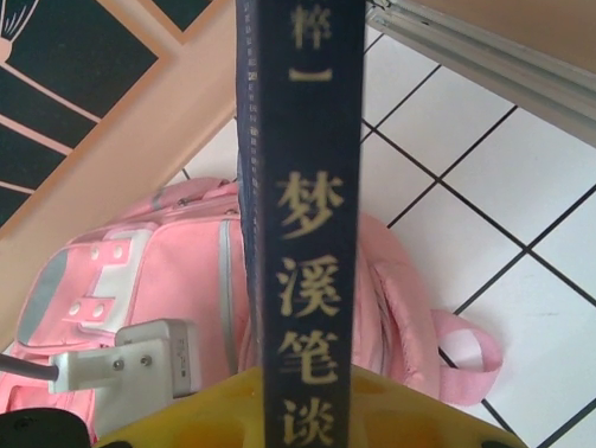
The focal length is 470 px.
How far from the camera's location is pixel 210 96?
2.072 ft

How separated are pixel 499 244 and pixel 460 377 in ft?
0.349

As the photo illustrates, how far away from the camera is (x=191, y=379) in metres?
0.256

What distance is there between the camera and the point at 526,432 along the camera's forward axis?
303 millimetres

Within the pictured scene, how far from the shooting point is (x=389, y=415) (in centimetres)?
7.0

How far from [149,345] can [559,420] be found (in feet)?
0.841

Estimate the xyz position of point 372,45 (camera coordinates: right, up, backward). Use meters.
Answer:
(0.087, 0.208, -0.544)

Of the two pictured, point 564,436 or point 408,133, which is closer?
point 564,436

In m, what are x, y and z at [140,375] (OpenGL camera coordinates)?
(-0.081, -0.077, -0.238)

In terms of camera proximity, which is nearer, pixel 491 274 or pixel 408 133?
pixel 491 274

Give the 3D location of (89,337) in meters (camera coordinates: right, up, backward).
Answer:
(-0.185, -0.100, -0.411)

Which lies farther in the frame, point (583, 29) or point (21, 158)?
point (21, 158)

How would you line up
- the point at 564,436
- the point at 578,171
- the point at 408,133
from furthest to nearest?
the point at 408,133 → the point at 578,171 → the point at 564,436

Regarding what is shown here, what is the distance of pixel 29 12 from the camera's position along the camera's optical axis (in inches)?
18.91

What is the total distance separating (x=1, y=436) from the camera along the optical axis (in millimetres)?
167

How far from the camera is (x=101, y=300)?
16.97 inches

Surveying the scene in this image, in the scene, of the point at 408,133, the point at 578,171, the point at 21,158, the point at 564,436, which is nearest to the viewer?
the point at 564,436

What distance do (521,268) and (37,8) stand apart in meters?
0.528

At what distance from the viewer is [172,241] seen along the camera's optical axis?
1.322 ft

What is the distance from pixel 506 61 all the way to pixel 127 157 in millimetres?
469

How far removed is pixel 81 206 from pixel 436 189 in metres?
0.471

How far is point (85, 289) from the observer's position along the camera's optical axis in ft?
1.497

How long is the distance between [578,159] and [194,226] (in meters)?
0.312
